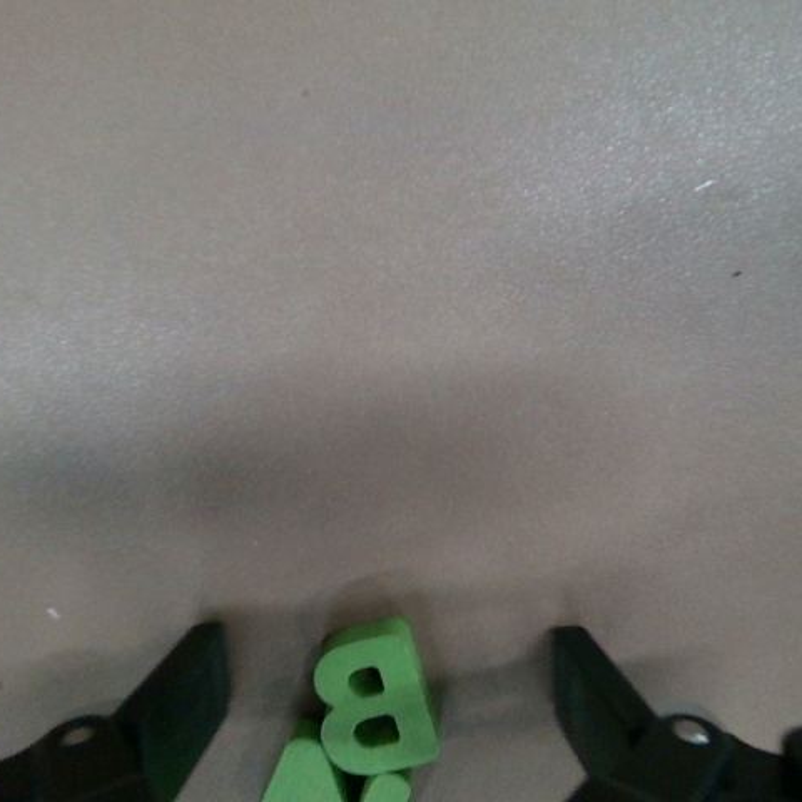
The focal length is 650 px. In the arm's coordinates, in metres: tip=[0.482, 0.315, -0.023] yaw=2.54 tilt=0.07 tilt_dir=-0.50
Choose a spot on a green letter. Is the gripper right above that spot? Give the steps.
Green letter: at (376, 730)
Going straight down, the gripper lands at: (392, 639)
Gap right in the picture ≈ -0.001 m
Gap up in the picture ≈ -0.008 m
Picture right, in the arm's axes = (cos(yaw), sin(yaw)) = (cos(2.54), sin(2.54)) = (-0.824, 0.566)
Picture up, in the arm's axes = (-sin(yaw), cos(yaw)) = (-0.566, -0.824)
Move = gap right × picture right + gap up × picture up = -0.001 × (-0.824, 0.566) + (-0.008) × (-0.566, -0.824) = (0.005, 0.006) m
Goal = tip + move = (0.482, 0.315) + (0.005, 0.006) = (0.487, 0.321) m
Length of the move = √(0.005² + 0.006²) = 0.008 m
Lined up (within 0.02 m)? 0.008 < 0.02, so yes
